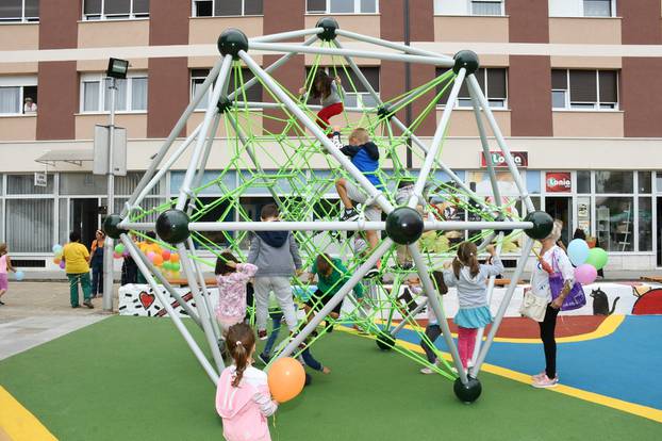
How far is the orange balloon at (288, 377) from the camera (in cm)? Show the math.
Endpoints: (285, 356), (285, 402)
Real span ≈ 27.4 cm
Span in pixels = 402 - 356 = 46 px
Focal length ≈ 520 px
Distance = focal length × real span / span in pixels = 520 × 27.4 / 46 = 309.7 cm
